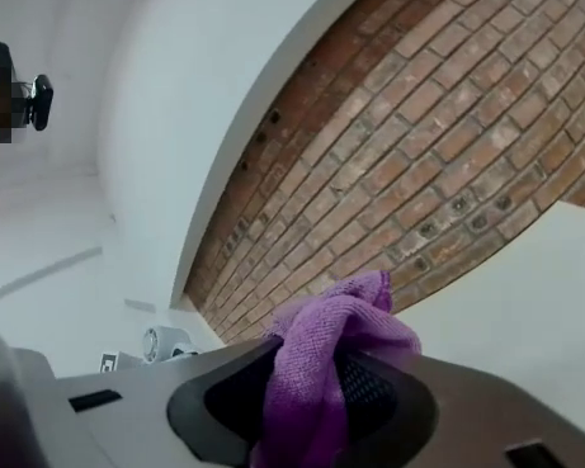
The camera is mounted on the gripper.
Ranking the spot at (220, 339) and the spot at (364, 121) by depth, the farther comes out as the spot at (220, 339).
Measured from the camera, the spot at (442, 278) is 398 mm away.
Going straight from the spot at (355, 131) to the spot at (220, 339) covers 1366 mm.
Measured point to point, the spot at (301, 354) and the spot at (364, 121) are 501 mm apart.
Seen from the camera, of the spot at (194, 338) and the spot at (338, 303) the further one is the spot at (194, 338).
